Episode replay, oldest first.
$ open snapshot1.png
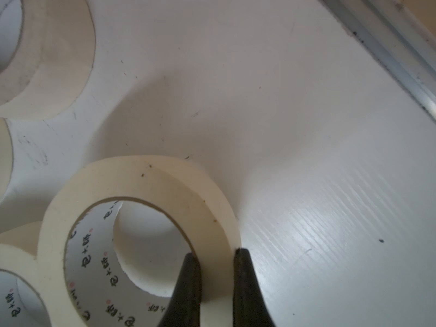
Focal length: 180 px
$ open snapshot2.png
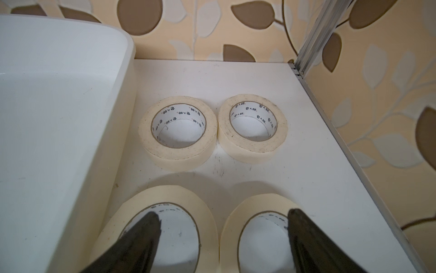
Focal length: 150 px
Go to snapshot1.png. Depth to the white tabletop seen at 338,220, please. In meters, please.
0.140 m

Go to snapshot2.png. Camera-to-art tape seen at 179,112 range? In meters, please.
0.269 m

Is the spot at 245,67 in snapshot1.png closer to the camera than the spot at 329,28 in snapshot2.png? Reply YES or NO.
YES

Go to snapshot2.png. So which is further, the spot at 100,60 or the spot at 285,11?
The spot at 285,11

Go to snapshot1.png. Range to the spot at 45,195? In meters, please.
0.153 m

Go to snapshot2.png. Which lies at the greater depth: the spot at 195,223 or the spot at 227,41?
The spot at 227,41

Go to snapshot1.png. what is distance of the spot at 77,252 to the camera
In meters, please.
0.105 m

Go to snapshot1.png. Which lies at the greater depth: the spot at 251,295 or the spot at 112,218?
The spot at 112,218

